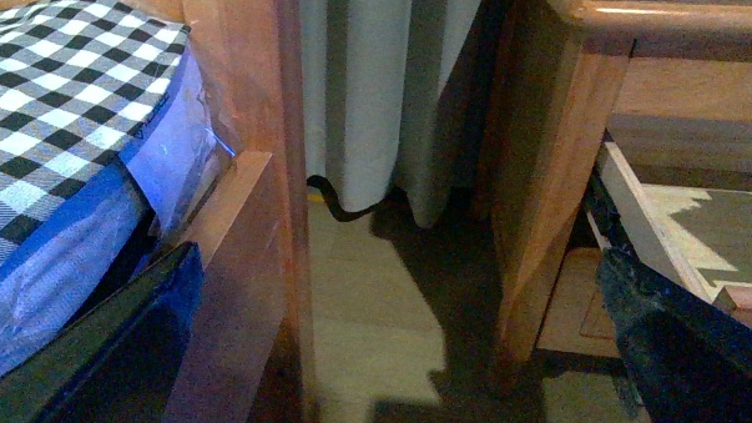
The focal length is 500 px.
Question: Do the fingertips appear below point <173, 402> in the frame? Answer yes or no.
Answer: No.

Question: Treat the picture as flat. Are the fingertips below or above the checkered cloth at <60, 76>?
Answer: Below.

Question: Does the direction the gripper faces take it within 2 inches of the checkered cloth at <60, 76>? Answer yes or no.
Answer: No.

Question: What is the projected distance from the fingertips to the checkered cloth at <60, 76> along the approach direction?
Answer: ~14.2 centimeters.

